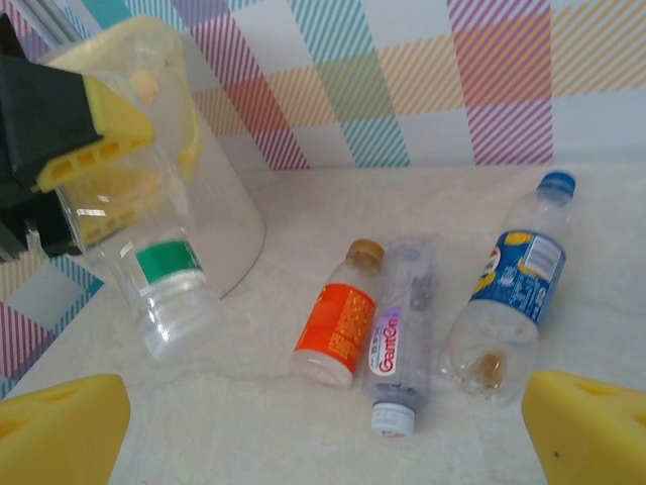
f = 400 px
Which is more likely to get stuck when fed through a small hole, the white cap seen at (x=394, y=419) or the blue-labelled bottle seen at (x=490, y=349)?
(A) the blue-labelled bottle (B) the white cap
(A)
In image pixels, stepping by dx = x of the blue-labelled bottle seen at (x=490, y=349) minus x of the orange-labelled bottle seen at (x=328, y=351) moves you which way, left or right?
(A) right (B) left
(A)
If the robot must push one through a tight opening, which is the riskier choice, the blue-labelled bottle seen at (x=490, y=349) or the white cap seen at (x=394, y=419)?
(A) the blue-labelled bottle (B) the white cap
(A)
Which half of the frame is the worse place to drop a tool that must not touch the blue-labelled bottle seen at (x=490, y=349), right or left?
(A) right (B) left
(A)
